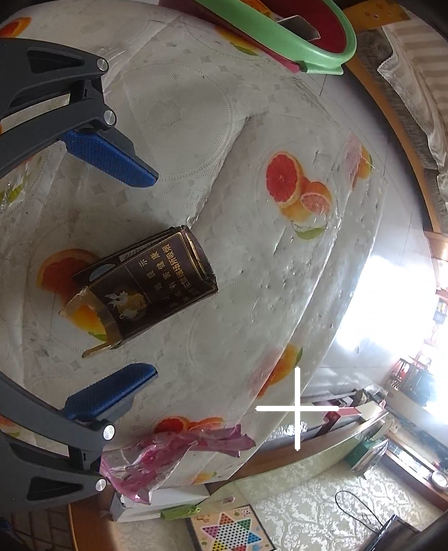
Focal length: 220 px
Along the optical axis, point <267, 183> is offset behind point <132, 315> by 0.029 meters.
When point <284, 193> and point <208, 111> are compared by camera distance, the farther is point <284, 193>.
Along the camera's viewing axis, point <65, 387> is 0.123 meters out.
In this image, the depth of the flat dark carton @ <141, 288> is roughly 0.120 meters.
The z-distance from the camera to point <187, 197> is 0.129 meters.
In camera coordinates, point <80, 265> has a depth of 0.112 meters.
